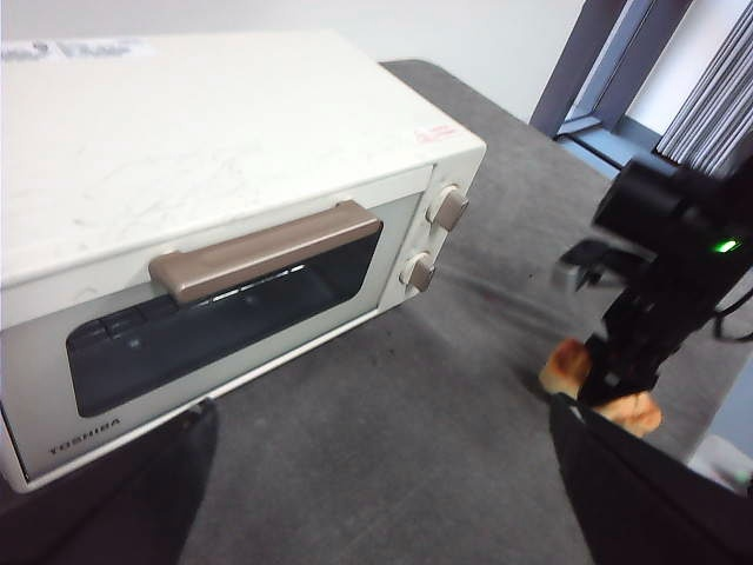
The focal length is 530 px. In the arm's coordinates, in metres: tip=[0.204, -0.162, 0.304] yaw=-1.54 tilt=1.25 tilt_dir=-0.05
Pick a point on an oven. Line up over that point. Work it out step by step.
Oven: at (212, 141)
Spot straight below the gripper: below the image
Offset right in the image ~ -0.093 m
Offset up in the image ~ 0.226 m
Image right, in the arm's axes = (cos(yaw), sin(yaw)) = (cos(-1.54), sin(-1.54)) = (0.031, -1.000)
Image up, in the arm's axes = (-sin(yaw), cos(yaw)) = (1.000, 0.031)
Move = offset right * image right + offset up * image up = -0.093 * (0.031, -1.000) + 0.226 * (1.000, 0.031) = (0.223, 0.100) m
Target = tip + move = (0.204, -0.162) + (0.223, 0.100) = (0.427, -0.062) m
Distance to move = sqrt(0.223**2 + 0.100**2) = 0.244 m
Lined up before moving (within 0.02 m)? 0.244 >= 0.02, so no
